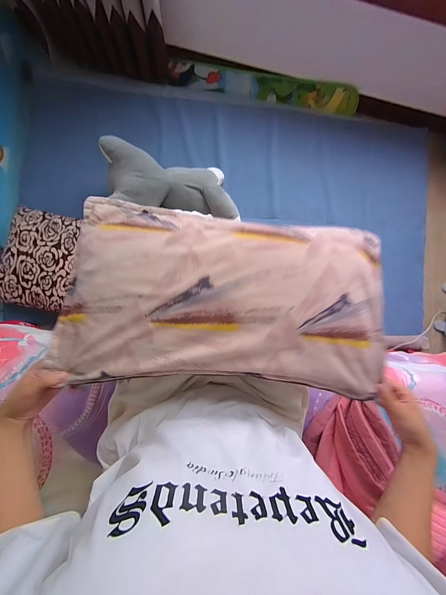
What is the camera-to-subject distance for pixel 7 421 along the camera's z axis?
1.319ft

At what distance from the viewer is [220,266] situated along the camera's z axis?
421mm

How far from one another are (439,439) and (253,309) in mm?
803

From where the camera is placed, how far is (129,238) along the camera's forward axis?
1.423ft

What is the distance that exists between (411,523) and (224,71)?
1.786m

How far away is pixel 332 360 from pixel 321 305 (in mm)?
101

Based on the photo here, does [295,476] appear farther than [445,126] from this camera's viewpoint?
No

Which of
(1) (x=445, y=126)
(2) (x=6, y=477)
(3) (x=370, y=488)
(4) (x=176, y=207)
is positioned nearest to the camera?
(2) (x=6, y=477)

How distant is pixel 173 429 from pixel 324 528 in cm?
24.5

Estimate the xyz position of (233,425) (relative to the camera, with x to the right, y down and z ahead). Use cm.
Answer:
(1.9, 22.6, 42.3)

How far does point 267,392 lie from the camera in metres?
0.565

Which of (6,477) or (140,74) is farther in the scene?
(140,74)

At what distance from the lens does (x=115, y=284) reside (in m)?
0.407

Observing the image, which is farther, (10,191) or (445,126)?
(445,126)

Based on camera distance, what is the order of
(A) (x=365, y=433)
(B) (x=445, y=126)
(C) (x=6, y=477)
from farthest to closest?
(B) (x=445, y=126)
(A) (x=365, y=433)
(C) (x=6, y=477)

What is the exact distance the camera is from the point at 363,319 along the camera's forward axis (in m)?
0.450

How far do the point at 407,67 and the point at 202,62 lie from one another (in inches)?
39.40

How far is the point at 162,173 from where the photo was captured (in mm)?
957

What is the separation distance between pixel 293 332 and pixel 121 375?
304 millimetres

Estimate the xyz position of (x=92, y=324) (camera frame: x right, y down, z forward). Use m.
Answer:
(-0.218, 0.045, 0.402)

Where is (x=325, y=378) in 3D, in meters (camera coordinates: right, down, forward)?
(0.188, 0.148, 0.440)

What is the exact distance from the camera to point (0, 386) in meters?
0.602

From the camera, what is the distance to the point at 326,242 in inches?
18.43
